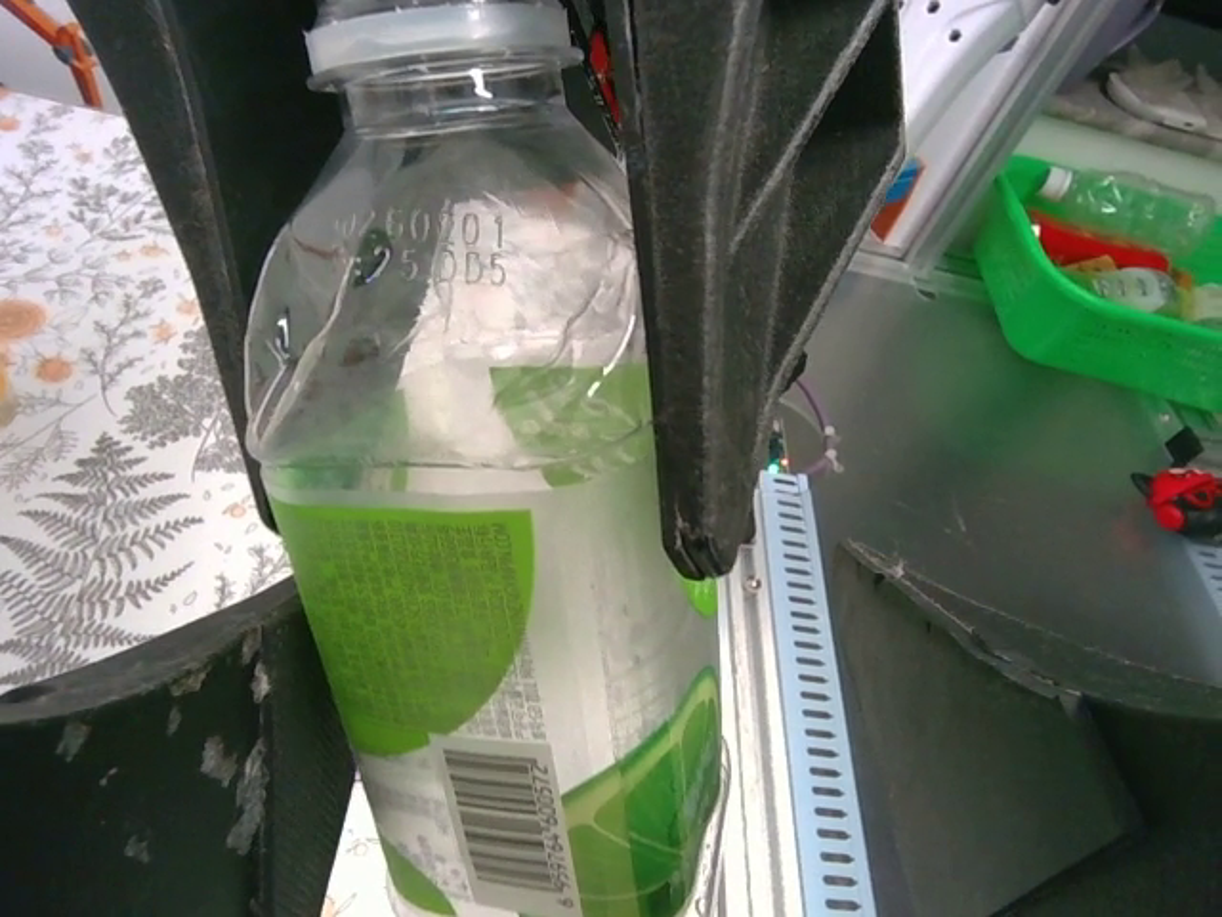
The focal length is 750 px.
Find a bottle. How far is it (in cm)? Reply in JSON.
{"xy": [1117, 205], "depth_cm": 77.9}
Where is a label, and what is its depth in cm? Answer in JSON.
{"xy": [503, 791], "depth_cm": 9.7}
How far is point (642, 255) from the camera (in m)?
0.077
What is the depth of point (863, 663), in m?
0.127
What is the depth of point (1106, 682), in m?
0.075
